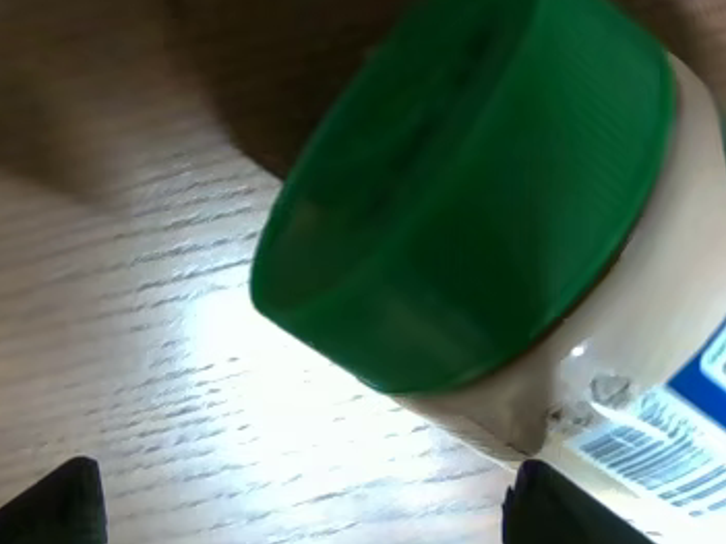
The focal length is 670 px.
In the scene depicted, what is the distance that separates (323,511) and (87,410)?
6.4 cm

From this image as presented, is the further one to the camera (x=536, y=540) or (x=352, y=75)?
(x=352, y=75)

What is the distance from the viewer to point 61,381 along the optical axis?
140mm

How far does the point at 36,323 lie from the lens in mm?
134

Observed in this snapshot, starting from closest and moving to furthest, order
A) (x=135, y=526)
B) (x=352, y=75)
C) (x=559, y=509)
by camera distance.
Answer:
1. (x=559, y=509)
2. (x=352, y=75)
3. (x=135, y=526)

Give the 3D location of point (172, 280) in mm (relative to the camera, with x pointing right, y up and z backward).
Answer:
(-40, -2, -137)

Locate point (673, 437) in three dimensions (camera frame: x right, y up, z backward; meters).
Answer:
(0.042, -0.022, -0.095)

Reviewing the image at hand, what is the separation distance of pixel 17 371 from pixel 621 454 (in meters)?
0.117

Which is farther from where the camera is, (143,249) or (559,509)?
(143,249)

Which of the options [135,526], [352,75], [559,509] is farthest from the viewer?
[135,526]

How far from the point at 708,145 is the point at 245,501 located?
0.126 metres

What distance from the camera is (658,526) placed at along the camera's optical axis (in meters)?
0.107

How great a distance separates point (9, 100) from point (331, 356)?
7.6 cm

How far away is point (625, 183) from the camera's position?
86mm

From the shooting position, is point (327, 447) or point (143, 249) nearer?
point (143, 249)

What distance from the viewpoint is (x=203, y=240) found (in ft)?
0.443

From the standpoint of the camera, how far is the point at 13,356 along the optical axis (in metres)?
0.136

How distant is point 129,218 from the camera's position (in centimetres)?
13.0

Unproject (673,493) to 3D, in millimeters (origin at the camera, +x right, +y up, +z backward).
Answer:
(44, -32, -102)

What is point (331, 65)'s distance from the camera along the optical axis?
0.416 ft

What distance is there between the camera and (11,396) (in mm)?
139

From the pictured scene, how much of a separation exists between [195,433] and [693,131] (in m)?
0.116
